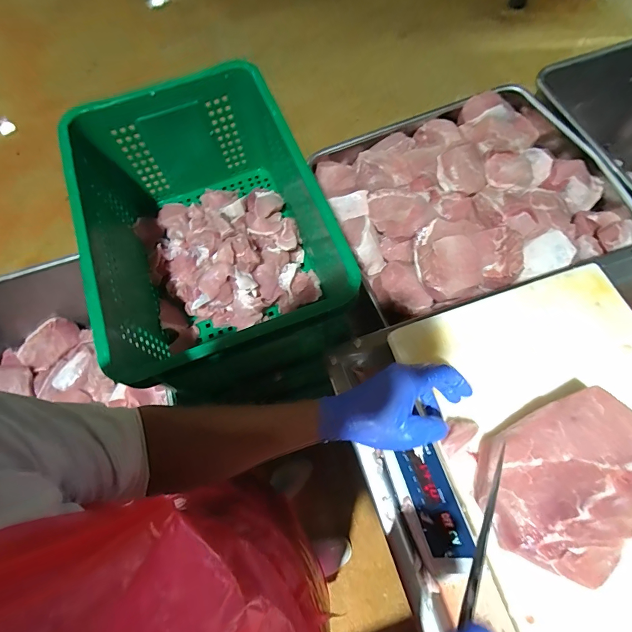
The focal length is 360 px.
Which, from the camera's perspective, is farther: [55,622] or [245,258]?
[245,258]

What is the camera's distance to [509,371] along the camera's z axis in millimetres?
450

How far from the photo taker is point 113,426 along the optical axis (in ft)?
1.141

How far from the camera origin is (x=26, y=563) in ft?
0.441

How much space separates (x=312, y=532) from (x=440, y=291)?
0.929 meters

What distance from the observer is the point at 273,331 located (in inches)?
18.92

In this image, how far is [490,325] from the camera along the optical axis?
47.0 centimetres

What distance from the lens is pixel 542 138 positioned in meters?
1.070

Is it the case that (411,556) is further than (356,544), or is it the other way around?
(356,544)

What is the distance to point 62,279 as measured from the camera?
946mm

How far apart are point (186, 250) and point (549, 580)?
74.8 centimetres

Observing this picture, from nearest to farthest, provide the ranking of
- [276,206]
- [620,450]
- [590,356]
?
1. [620,450]
2. [590,356]
3. [276,206]

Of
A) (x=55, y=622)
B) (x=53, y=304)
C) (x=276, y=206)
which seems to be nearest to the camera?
(x=55, y=622)

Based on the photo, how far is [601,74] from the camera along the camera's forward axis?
3.795 ft

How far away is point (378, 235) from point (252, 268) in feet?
1.190

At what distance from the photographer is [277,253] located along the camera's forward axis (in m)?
0.738

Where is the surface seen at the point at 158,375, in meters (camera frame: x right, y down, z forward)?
(-0.203, 0.077, 0.470)

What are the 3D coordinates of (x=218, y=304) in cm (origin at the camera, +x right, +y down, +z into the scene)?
(-19.0, -2.3, 71.1)

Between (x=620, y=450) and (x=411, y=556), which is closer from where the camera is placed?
(x=620, y=450)

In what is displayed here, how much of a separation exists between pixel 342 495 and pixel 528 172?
1.124 m

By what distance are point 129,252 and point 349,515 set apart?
107.7cm

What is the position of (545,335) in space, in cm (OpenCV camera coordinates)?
(29.3, 2.5, 46.4)

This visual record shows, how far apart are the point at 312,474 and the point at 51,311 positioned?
94.3 centimetres
